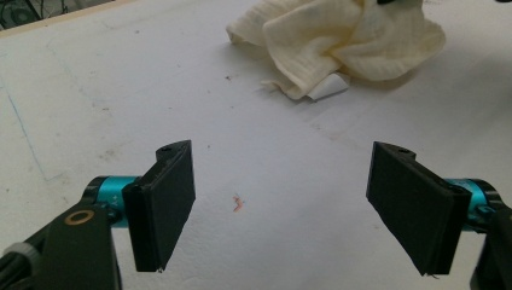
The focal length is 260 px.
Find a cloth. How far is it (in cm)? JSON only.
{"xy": [360, 39], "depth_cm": 23.8}
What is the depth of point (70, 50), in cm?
29.8
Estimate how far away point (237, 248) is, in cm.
15.3
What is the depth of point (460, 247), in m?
0.154
